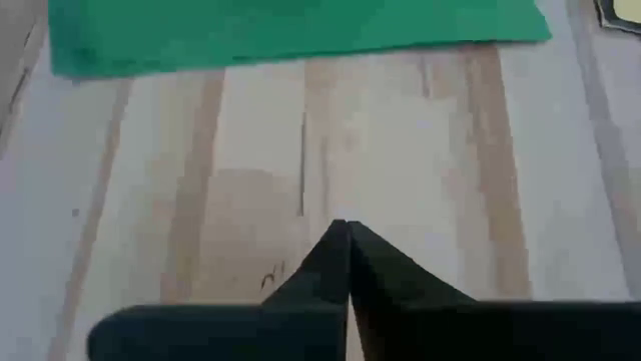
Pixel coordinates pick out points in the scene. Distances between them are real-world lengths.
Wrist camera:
The direct distance between the spot at pixel (27, 313) and the spot at pixel (318, 162) works out to 14.0 cm.
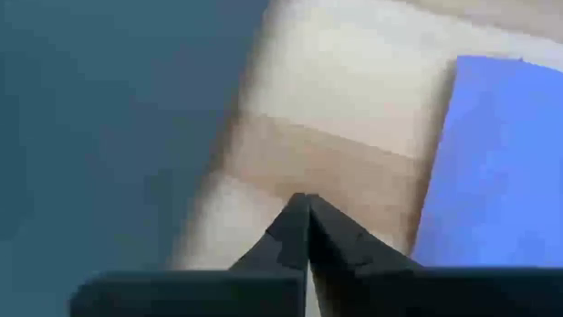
The direct distance between the spot at pixel (151, 139) and the spot at pixel (466, 235) works out to 13.7 cm.
